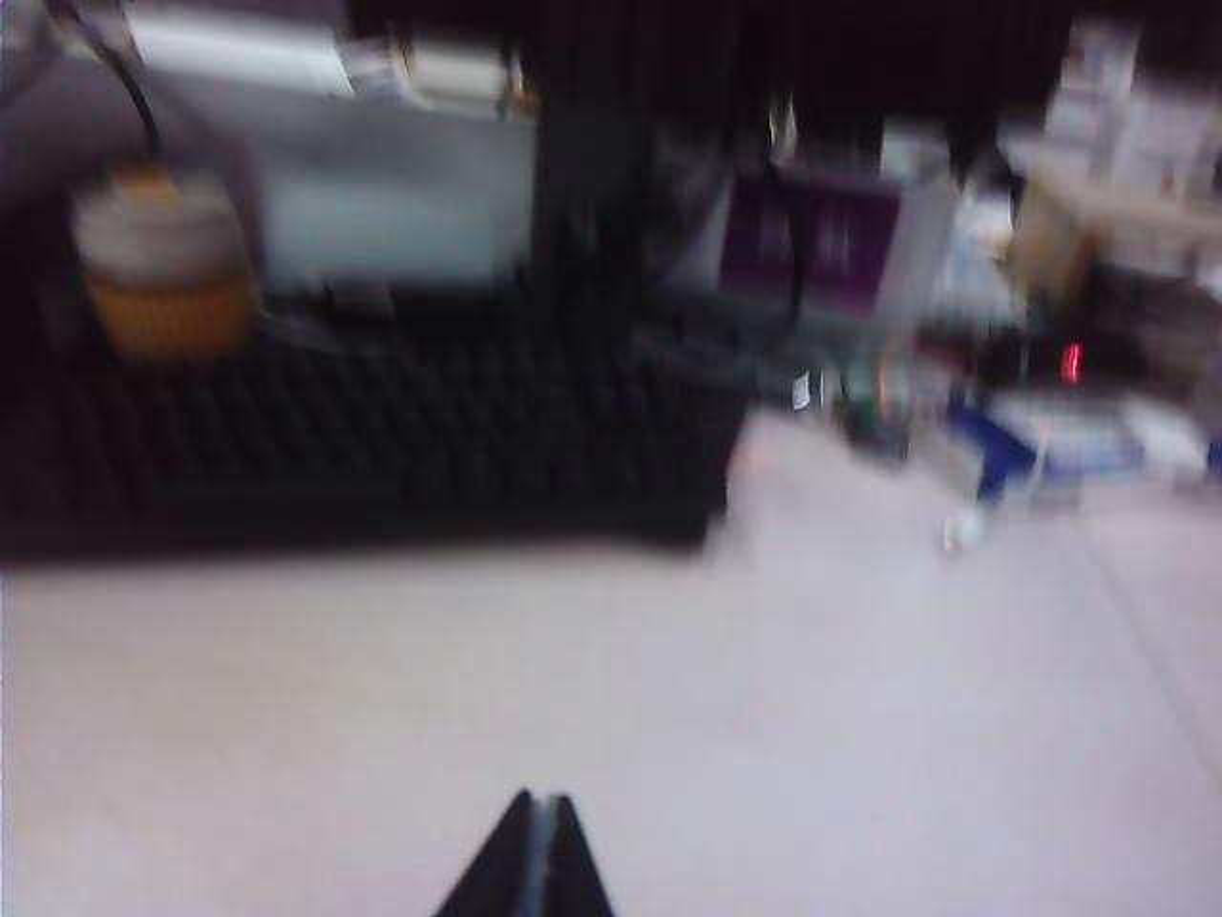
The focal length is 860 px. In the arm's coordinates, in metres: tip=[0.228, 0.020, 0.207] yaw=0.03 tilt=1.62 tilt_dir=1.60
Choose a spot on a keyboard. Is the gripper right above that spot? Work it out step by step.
Keyboard: at (493, 434)
Spot straight below the gripper: below the image
Offset right in the image ≈ -0.053 m
Offset up in the image ≈ 0.341 m
Image right, in the arm's axes = (cos(yaw), sin(yaw)) = (cos(0.03), sin(0.03)) = (1.000, 0.030)
Image up, in the arm's axes = (-sin(yaw), cos(yaw)) = (-0.030, 1.000)
Move = offset right · image right + offset up · image up = -0.053 · (1.000, 0.030) + 0.341 · (-0.030, 1.000) = (-0.063, 0.339) m
New position = tip + move = (0.228, 0.020) + (-0.063, 0.339) = (0.165, 0.359) m
Length of the move = √((-0.063)² + 0.339²) = 0.345 m
Lined up (within 0.02 m)? 0.345 ≥ 0.02, so no
